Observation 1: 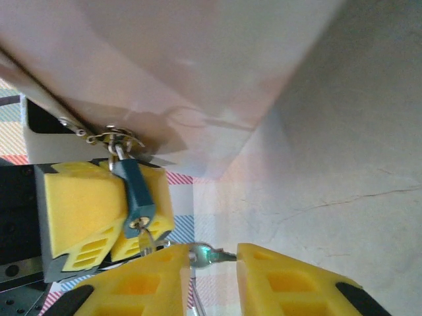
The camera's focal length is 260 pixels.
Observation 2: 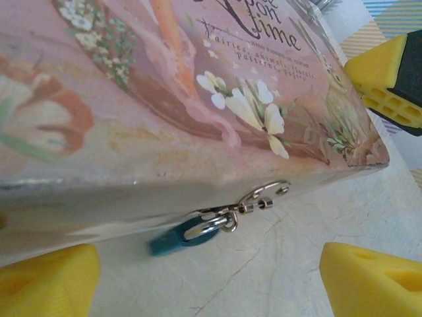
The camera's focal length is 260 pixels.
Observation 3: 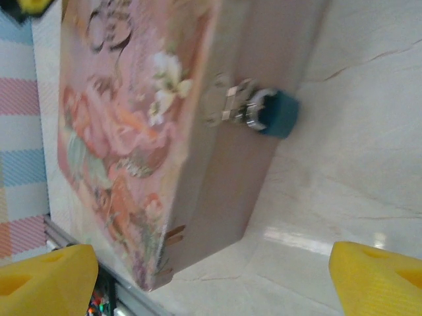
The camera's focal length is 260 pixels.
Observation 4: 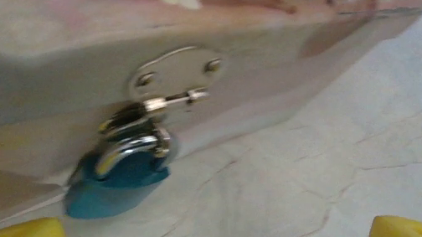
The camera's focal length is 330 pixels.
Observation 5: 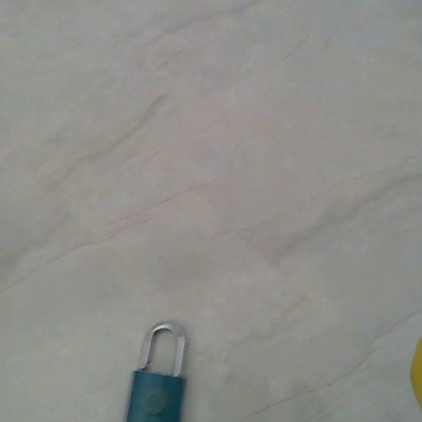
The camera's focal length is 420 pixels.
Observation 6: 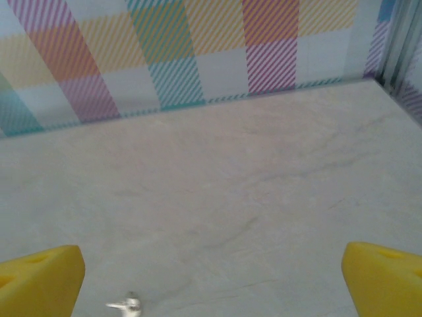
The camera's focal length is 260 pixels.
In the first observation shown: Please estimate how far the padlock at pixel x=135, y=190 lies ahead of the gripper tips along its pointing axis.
16 mm forward.
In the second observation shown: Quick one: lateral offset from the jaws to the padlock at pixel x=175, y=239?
It's 17 mm to the left.
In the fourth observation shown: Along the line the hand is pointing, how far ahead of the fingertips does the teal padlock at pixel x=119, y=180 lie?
6 mm forward.
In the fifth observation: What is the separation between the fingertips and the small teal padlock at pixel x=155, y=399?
The small teal padlock at pixel x=155, y=399 is 112 mm away.
